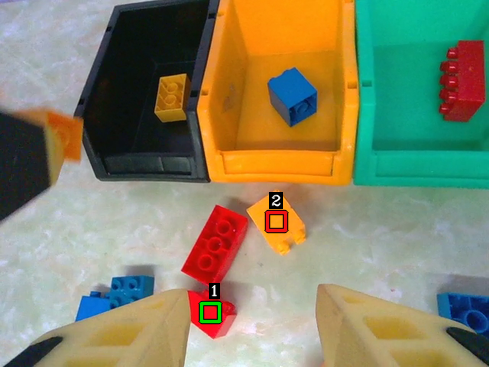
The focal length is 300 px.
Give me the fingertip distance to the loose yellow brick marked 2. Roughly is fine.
147 mm
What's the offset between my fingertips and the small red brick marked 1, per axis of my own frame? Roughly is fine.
left: 29 mm, down: 109 mm and forward: 93 mm
